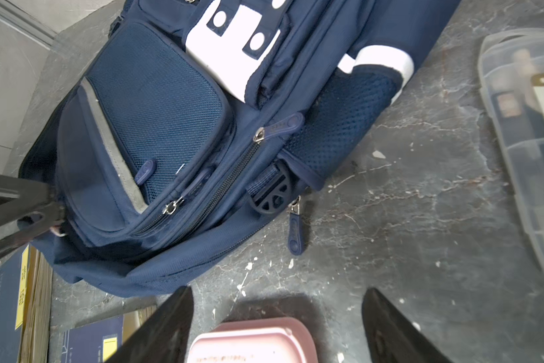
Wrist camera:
Panning which way, right or left, would be sensible if you want the yellow label located at x=24, y=256 centred in the shot? -> left
Suppose you trimmed away the left half of the picture. Would most of the yellow label located at x=24, y=256 remain? -> no
